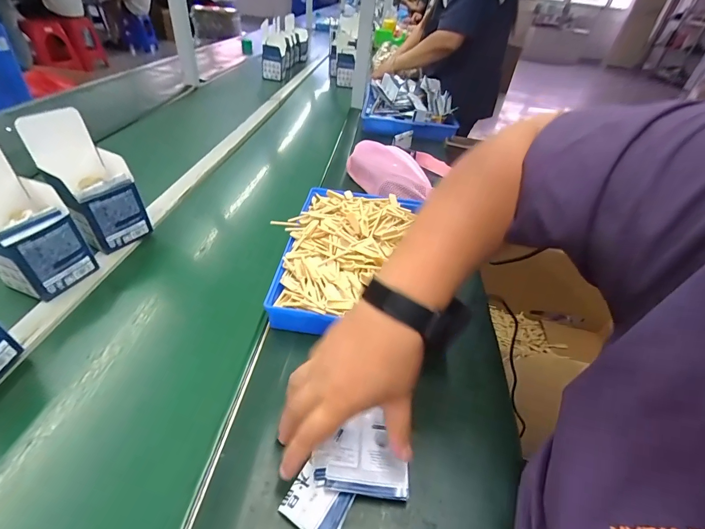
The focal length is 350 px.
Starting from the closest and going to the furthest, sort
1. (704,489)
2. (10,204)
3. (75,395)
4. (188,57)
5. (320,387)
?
(704,489), (320,387), (75,395), (10,204), (188,57)

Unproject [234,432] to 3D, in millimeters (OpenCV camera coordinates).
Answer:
(-121, 173, 361)

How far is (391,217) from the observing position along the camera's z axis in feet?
1.924

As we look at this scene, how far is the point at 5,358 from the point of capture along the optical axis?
37.5 centimetres

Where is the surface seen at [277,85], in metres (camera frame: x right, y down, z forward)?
(-0.314, -0.747, 1.464)

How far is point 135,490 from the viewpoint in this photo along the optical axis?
14.42 inches

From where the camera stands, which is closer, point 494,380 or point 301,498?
point 301,498

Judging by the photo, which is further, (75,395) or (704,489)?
(75,395)

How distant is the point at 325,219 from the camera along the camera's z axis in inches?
21.78

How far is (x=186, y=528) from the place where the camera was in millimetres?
295

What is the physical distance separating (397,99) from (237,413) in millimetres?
998

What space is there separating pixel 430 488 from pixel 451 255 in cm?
22.0

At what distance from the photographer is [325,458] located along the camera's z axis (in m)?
0.330

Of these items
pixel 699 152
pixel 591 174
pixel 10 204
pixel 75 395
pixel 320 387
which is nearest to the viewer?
pixel 699 152

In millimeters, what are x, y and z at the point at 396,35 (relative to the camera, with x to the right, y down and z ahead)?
(302, -1555, 2379)

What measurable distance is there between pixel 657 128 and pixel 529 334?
3.133 ft

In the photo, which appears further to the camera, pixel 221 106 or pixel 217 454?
pixel 221 106

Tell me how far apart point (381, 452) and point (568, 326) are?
1.007 meters

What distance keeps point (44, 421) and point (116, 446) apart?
0.071 meters

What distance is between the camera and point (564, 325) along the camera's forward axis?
3.639 feet

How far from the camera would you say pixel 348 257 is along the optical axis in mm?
494

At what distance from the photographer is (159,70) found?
4.420 ft

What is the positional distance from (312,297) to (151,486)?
0.874ft
